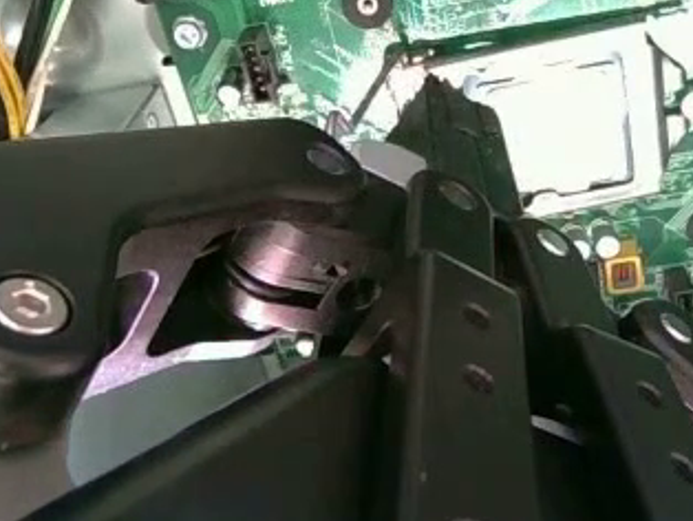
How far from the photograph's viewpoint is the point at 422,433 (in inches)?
2.94

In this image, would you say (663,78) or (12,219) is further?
(663,78)

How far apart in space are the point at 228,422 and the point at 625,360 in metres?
0.048

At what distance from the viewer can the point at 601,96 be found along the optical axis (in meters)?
0.202

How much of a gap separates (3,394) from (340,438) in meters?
0.028

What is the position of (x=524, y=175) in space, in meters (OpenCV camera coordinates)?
(0.044, -0.021, 0.215)

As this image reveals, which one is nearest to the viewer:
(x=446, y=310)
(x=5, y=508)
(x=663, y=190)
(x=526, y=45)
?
(x=5, y=508)

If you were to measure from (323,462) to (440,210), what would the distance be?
48mm

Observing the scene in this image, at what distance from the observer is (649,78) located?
20.0 cm

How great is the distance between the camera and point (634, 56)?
0.197 metres

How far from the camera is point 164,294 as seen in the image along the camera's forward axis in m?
0.103

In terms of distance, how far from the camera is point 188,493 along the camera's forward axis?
6.8cm

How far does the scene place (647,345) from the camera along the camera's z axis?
116 millimetres

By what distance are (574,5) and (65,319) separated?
0.156 metres

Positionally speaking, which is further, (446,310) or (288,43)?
(288,43)

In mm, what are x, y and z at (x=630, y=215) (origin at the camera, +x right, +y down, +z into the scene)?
(74, -12, 224)

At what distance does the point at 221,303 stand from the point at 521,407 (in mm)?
44

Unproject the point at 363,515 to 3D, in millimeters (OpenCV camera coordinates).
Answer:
(1, 21, 73)

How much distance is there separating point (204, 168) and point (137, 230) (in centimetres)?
1.4

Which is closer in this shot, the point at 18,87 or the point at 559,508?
the point at 559,508

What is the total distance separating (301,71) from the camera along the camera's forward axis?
21.2 centimetres

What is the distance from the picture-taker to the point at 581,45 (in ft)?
0.644

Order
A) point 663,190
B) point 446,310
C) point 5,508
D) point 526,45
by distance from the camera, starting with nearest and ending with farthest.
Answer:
point 5,508 → point 446,310 → point 526,45 → point 663,190
